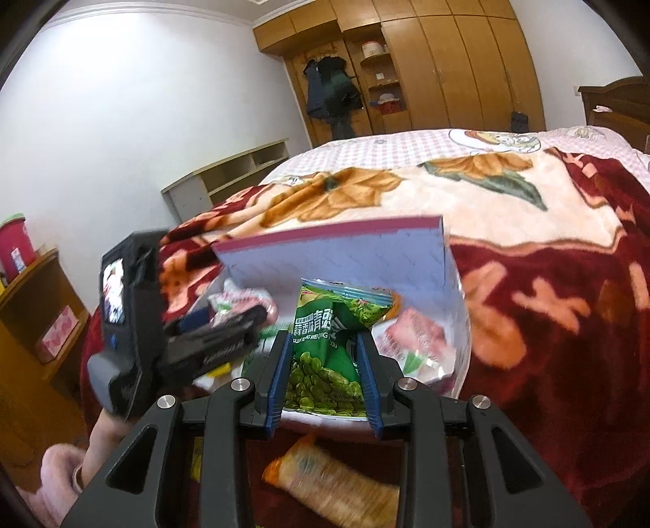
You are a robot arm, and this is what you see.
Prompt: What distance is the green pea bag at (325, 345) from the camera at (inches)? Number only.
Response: 4.1

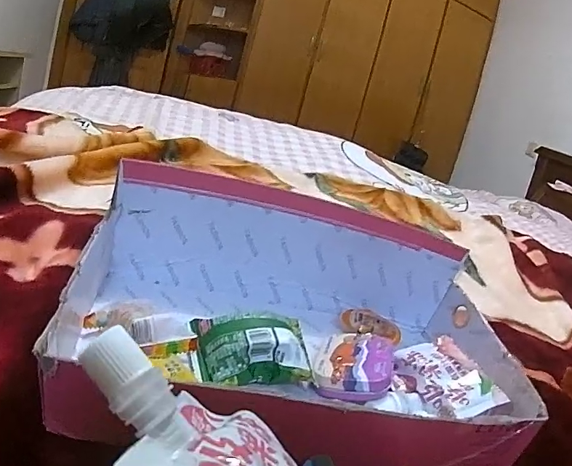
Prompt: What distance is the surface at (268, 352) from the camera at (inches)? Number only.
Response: 9.5

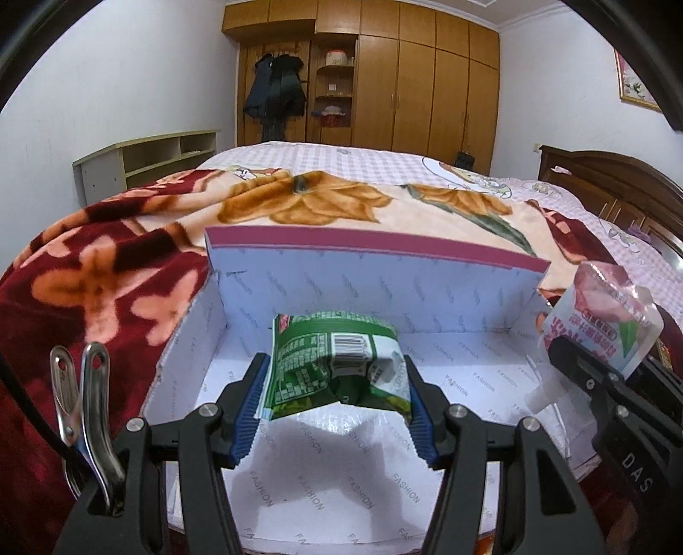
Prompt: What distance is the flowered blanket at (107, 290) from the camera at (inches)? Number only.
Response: 8.2

